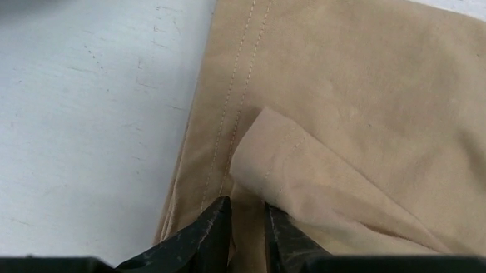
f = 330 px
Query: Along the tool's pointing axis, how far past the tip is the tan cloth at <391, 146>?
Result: That'd be 21 millimetres.
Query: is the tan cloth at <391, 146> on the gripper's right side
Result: yes
